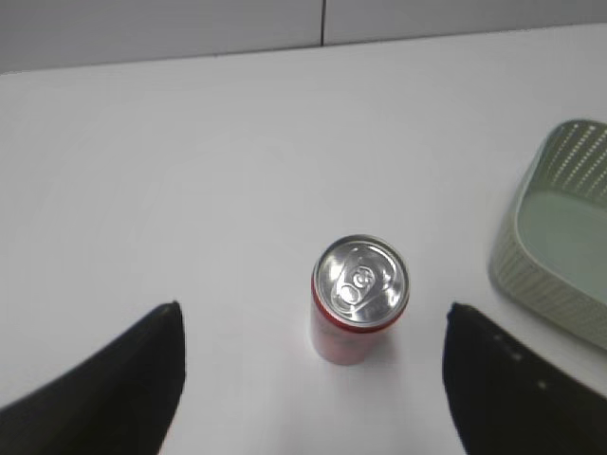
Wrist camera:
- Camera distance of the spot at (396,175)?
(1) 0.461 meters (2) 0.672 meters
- 1
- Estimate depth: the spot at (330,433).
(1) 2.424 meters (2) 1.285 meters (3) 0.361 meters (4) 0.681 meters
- 3
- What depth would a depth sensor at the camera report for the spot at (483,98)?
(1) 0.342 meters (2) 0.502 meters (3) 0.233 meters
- 2
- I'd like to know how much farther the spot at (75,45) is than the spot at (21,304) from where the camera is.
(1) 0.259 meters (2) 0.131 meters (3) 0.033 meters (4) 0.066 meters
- 2
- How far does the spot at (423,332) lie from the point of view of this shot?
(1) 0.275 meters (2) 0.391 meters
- 2
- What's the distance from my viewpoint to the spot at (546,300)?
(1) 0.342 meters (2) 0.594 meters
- 1
